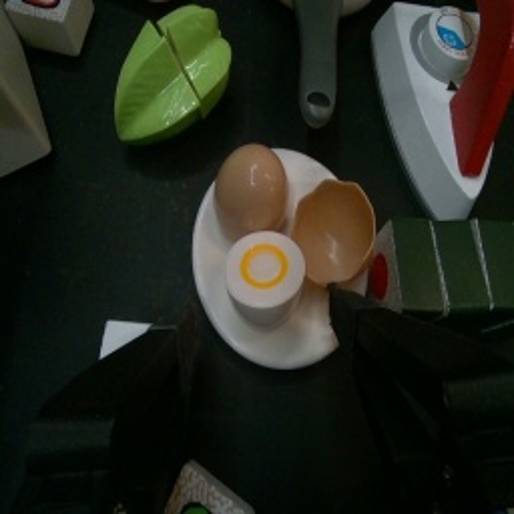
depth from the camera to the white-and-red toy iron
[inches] 8.0 inches
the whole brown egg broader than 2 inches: No
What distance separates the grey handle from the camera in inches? 6.9 inches
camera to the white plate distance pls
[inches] 6.5 inches
